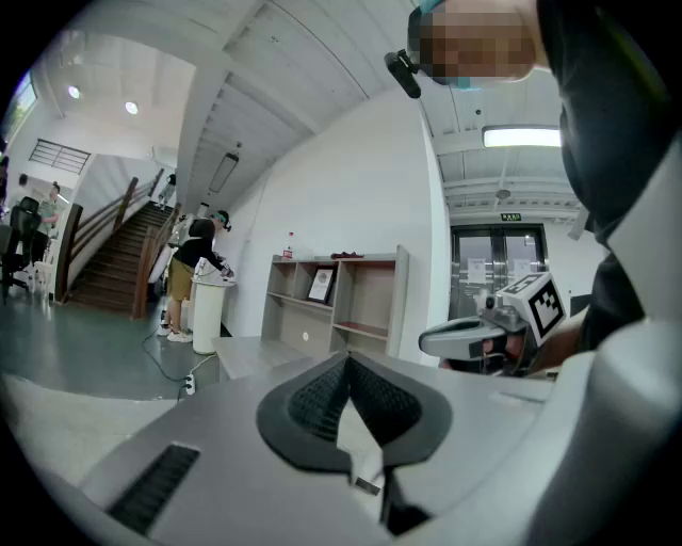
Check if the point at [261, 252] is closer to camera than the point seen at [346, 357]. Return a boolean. false
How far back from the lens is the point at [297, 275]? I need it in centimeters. 88.6 cm
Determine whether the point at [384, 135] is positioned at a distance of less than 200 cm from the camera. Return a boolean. true
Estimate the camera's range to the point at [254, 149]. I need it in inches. 69.1 in
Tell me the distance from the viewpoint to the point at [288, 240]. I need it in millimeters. 1118 mm
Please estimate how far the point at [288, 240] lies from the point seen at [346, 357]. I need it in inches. 44.6 in
